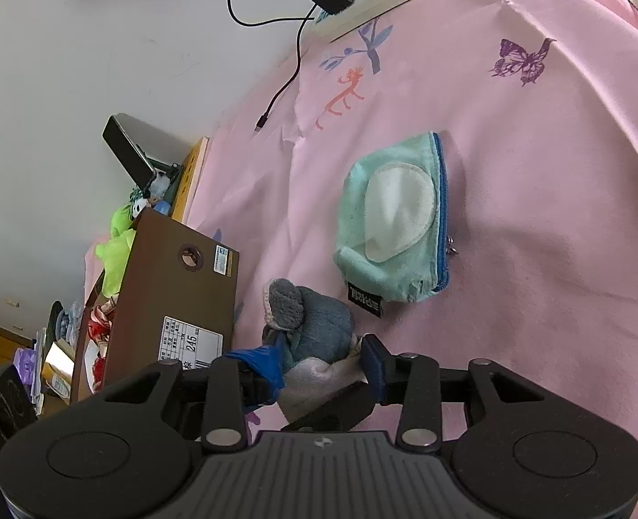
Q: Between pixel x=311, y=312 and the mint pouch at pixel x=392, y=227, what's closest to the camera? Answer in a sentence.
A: That would be pixel x=311, y=312.
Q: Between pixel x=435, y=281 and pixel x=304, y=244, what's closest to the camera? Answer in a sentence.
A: That would be pixel x=435, y=281.
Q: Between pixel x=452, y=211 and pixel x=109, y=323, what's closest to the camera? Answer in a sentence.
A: That would be pixel x=452, y=211.
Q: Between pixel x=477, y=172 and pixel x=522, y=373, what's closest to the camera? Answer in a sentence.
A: That would be pixel x=522, y=373.
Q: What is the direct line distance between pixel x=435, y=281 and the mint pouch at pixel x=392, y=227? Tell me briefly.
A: Looks like 4.5 centimetres.
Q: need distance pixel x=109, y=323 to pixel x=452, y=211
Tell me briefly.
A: About 26.5 centimetres.
